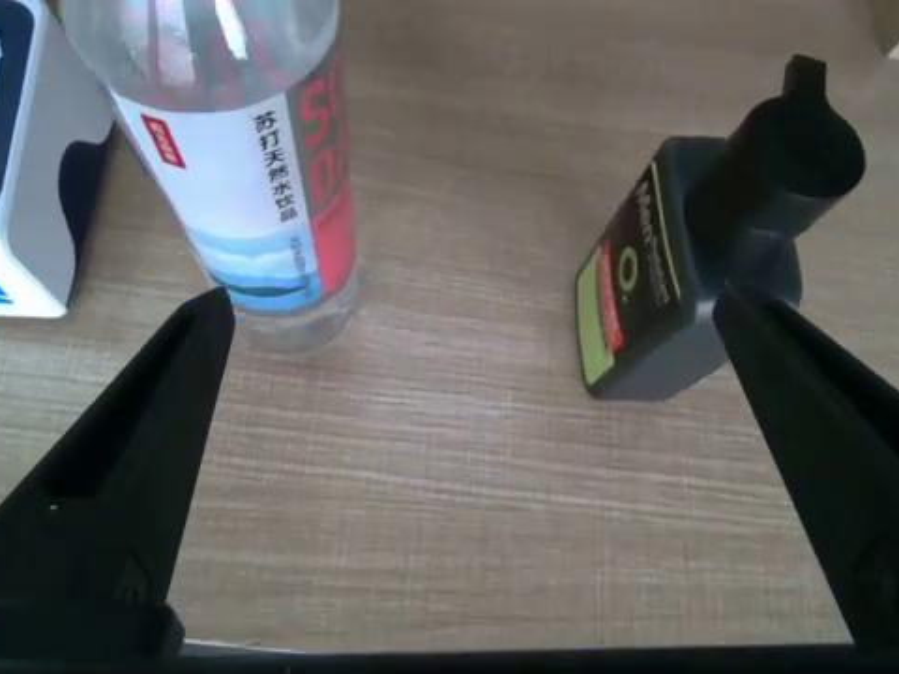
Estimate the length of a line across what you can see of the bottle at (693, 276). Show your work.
Actual size ~ 12.9 cm
Opposite edges: (612, 398), (824, 83)
Size in pixels = sqrt((824 - 612)**2 + (398 - 83)**2) = 380 px
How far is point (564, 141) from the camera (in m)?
0.304
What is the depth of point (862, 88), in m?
0.340
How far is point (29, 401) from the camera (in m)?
0.236
